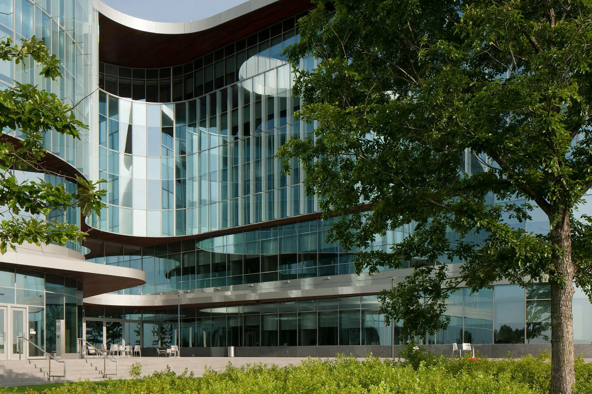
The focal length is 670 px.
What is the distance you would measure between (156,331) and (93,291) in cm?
1321

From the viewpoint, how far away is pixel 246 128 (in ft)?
159

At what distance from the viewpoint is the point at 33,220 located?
10.3 metres

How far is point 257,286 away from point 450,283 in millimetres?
33014

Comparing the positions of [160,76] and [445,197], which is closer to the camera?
[445,197]

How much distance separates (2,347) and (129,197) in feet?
76.1

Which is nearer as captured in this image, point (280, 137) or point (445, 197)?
point (445, 197)

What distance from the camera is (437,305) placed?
1644 cm

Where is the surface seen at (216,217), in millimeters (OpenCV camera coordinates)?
(-6041, 1591, 50644)

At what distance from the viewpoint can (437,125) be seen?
13.1 m

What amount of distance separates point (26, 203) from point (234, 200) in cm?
4047

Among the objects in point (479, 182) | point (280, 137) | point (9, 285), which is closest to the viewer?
point (479, 182)

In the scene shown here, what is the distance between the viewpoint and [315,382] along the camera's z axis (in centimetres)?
1030

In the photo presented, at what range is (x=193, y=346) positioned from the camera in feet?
178

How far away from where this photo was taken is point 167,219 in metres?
52.7

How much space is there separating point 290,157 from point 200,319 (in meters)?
40.8

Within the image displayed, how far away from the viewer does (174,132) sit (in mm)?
53549

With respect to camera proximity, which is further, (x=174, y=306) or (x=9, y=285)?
(x=174, y=306)

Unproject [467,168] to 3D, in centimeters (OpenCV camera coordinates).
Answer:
(933, -161, 3690)

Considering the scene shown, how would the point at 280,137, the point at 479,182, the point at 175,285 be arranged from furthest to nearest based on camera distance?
the point at 175,285 > the point at 280,137 > the point at 479,182

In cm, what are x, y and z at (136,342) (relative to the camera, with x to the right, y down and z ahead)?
(-1365, 1242, 5681)

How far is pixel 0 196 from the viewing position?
9.27 meters

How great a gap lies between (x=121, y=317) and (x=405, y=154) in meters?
47.3
